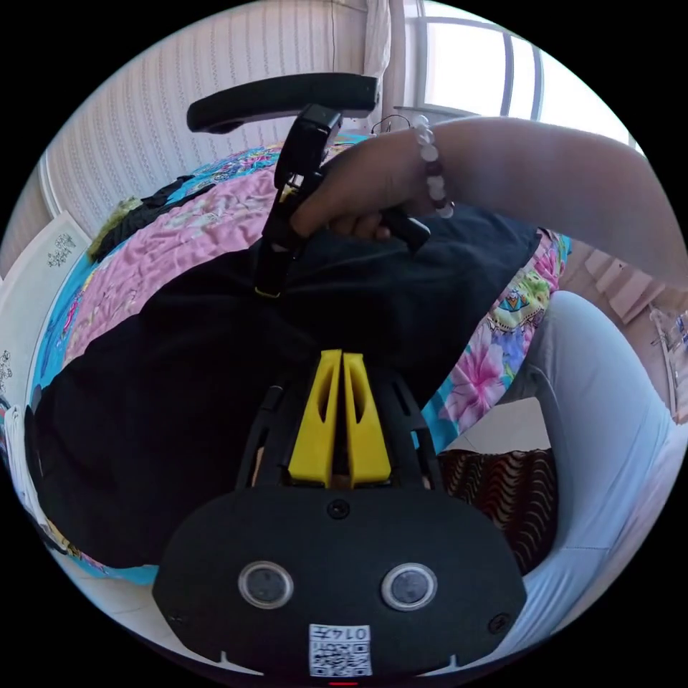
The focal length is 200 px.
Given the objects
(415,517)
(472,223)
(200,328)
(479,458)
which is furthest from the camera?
(479,458)

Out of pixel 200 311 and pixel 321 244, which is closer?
pixel 200 311

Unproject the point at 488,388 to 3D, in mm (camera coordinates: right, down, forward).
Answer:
(195, 53, 237)

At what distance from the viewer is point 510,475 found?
230 mm

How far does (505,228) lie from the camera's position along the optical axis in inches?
10.72

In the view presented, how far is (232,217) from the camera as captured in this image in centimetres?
34.8

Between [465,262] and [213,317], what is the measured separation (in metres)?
0.304

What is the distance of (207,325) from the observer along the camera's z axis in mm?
172

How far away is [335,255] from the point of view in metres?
0.239

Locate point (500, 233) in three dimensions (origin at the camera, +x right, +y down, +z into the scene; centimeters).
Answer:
(27.9, -21.4, 26.6)

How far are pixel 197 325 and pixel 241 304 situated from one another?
2.04 inches

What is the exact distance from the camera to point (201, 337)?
167 millimetres

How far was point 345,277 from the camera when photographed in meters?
0.215

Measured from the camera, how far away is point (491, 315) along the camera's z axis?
0.763 feet

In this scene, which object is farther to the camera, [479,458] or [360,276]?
[479,458]

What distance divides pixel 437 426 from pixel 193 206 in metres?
0.814

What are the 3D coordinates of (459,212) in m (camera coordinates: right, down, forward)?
(0.215, -0.265, 0.297)

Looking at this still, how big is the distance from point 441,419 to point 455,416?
23 mm

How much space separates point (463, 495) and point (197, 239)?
0.779 meters

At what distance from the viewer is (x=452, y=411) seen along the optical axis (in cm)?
21.8

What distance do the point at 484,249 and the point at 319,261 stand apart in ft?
0.810

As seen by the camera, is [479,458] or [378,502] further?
[479,458]

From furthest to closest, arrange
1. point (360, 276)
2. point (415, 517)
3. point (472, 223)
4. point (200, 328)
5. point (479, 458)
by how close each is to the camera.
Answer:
point (479, 458)
point (472, 223)
point (360, 276)
point (200, 328)
point (415, 517)
